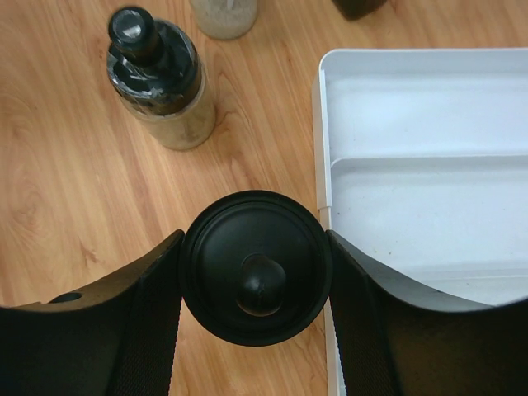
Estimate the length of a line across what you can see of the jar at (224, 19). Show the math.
Physical size: about 5.6 cm
Edges: (195, 19), (255, 19)
Size in pixels = 255 - 195 = 60 px
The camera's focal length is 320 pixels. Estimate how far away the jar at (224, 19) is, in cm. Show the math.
Distance = focal length * physical size / size in pixels = 320 * 5.6 / 60 = 29.9 cm
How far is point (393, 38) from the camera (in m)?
0.32
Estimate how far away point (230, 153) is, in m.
0.30
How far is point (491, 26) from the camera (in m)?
0.33
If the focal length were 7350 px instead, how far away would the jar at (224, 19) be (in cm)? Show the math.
Distance = focal length * physical size / size in pixels = 7350 * 5.6 / 60 = 686.0 cm
